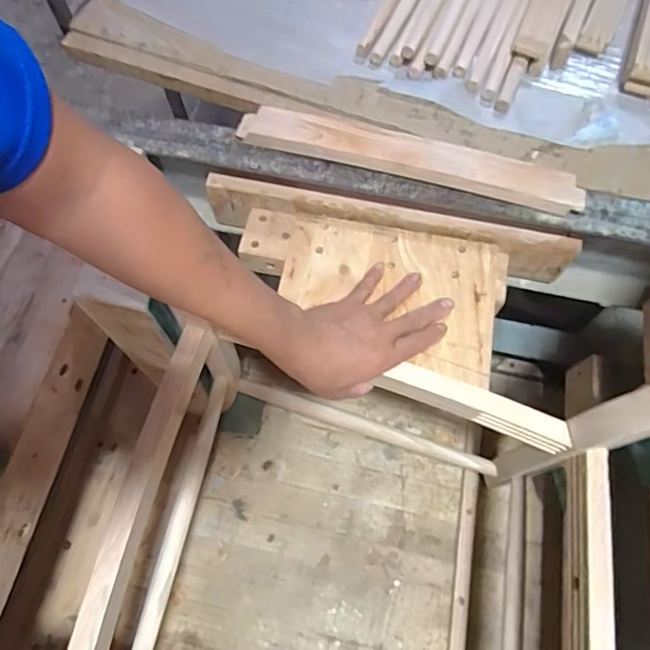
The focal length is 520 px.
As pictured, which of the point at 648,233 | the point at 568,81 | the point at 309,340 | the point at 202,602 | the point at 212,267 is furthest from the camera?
the point at 202,602

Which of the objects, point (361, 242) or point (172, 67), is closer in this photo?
point (361, 242)

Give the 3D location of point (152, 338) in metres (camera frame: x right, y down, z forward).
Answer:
(-0.192, 0.015, 0.580)

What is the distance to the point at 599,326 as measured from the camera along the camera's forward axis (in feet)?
4.818

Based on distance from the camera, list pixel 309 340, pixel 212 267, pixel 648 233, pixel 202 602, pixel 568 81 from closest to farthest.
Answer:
pixel 212 267, pixel 309 340, pixel 648 233, pixel 568 81, pixel 202 602

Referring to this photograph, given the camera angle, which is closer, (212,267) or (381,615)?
(212,267)

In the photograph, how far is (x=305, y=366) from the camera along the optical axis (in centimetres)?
48.9

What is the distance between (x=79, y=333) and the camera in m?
0.545

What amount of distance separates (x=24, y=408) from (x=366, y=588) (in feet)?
1.937

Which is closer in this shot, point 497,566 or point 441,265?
point 441,265

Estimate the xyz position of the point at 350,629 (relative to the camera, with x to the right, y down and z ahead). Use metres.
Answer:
(0.040, 0.466, 0.801)

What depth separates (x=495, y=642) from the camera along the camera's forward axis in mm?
797

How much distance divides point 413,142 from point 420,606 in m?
0.682

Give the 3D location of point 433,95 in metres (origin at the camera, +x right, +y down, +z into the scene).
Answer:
(0.153, -0.322, 0.734)

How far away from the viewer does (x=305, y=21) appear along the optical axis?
0.777m

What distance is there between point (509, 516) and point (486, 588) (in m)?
0.118

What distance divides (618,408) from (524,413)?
0.318 ft

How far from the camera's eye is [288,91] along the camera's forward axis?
28.52 inches

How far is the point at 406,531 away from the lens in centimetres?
86.1

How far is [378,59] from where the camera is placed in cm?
74.4

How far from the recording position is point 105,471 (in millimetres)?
828

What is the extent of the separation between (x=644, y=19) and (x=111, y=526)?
93.0 centimetres

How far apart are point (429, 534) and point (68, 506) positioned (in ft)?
1.881
